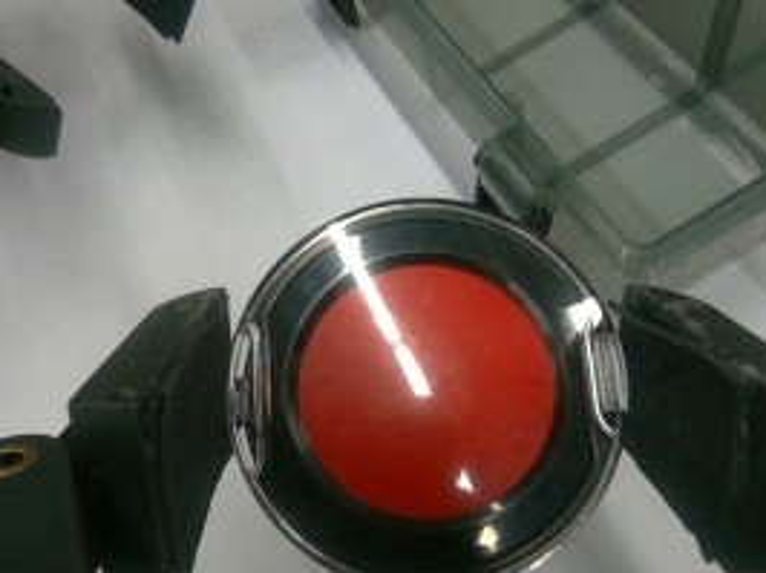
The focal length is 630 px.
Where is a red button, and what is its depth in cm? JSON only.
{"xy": [427, 393], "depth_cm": 8.5}
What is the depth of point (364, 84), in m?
0.214
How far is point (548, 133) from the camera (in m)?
0.186
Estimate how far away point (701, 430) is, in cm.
7.6
